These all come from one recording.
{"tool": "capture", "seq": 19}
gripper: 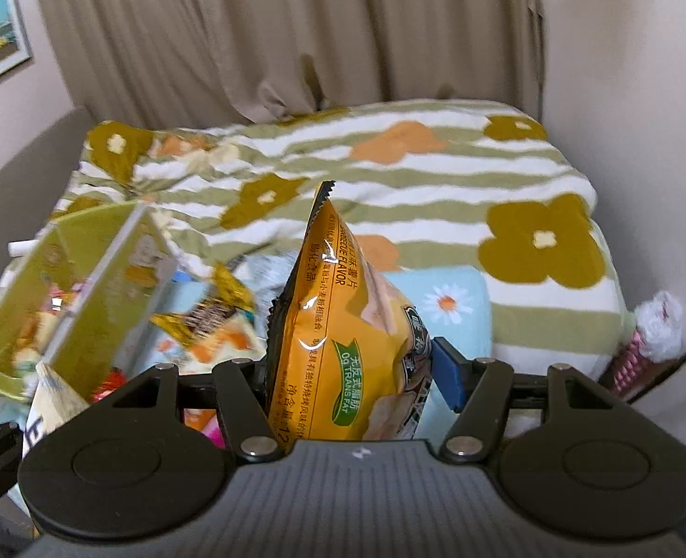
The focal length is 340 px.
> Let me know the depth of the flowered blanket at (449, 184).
780mm
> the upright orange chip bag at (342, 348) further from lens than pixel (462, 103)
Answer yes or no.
no
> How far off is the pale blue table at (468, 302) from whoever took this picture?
346mm
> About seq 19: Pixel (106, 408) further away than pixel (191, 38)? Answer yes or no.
no
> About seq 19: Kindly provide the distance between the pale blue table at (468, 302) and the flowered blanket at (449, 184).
513mm
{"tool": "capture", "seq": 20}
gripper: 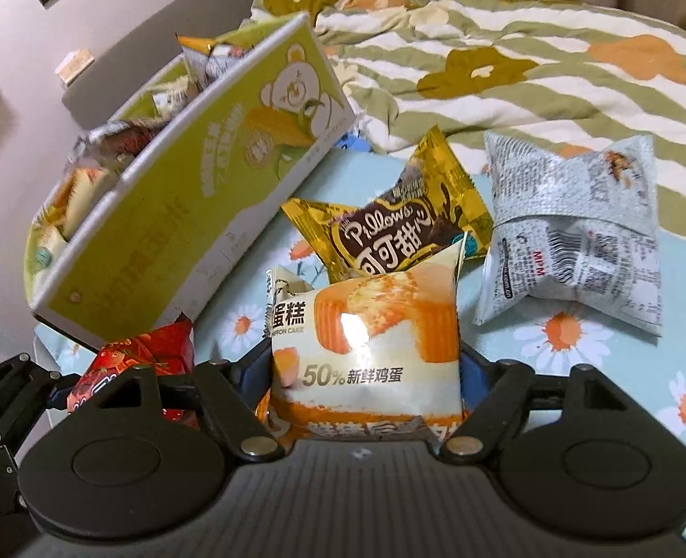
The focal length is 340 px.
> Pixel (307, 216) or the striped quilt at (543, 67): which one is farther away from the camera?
the striped quilt at (543, 67)
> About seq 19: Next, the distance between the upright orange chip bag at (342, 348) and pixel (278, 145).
1107mm
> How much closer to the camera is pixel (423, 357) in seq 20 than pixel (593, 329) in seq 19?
368mm
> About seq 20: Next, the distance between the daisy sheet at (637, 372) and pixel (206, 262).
284mm
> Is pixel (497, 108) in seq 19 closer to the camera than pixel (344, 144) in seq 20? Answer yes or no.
no
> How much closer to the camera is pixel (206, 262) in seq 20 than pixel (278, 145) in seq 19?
843mm
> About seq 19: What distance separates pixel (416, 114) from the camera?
1008mm
